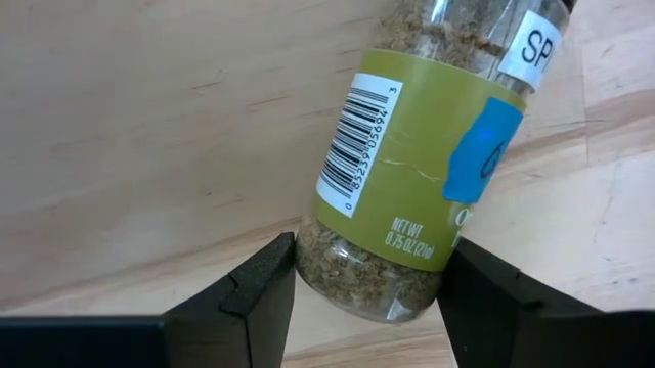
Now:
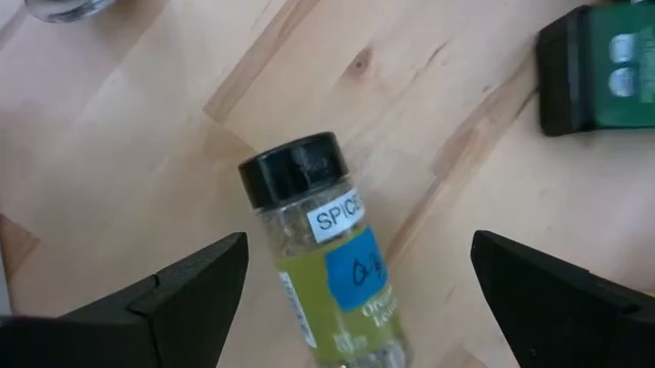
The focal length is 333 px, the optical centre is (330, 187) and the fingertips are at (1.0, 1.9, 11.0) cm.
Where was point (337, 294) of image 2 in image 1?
[453, 167]
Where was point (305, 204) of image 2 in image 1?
out of view
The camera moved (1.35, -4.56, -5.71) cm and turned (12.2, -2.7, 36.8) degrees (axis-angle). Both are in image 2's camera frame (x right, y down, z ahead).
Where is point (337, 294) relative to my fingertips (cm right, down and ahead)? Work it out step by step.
Match in image 1: (453, 167)
Lens distortion: small
With the camera's turn undone = (453, 167) rotated by (-12.2, 2.7, -36.8) degrees = (453, 158)
Disparity in y = 158 - 294 = -136 px
Pixels from centre = 158 - 187 = -29 px
Depth = (focal length * move down - pixels from centre * move ahead) / disparity = (333 * (-4.56) - (-29) * (-5.71)) / (-136) = (-1518.48 - 165.59) / (-136) = -1684.07 / (-136) = 12.4 cm
Right of the camera = (x - centre x) * depth / focal length = (337 - 330) * 12.4 / 333 = 0.3 cm
Down from the camera = (y - centre y) * depth / focal length = (294 - 187) * 12.4 / 333 = 4.0 cm
Offset = (right, down, depth) - fingertips = (0.3, 4.0, 12.4) - (1.0, 1.9, 11.0) = (-0.7, 2.1, 1.4) cm
Is that point where the fingertips would close? no
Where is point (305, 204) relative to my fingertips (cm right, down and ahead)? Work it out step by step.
Match in image 1: out of view, so can't triangulate
Depth ~ 12.4 cm
Right of the camera = (x - centre x) * depth / focal length = (305 - 330) * 12.4 / 333 = -0.9 cm
Down from the camera = (y - centre y) * depth / focal length = (204 - 187) * 12.4 / 333 = 0.6 cm
Offset = (right, down, depth) - fingertips = (-0.9, 0.6, 12.4) - (1.0, 1.9, 11.0) = (-1.9, -1.3, 1.4) cm
Is that point where the fingertips would close? no
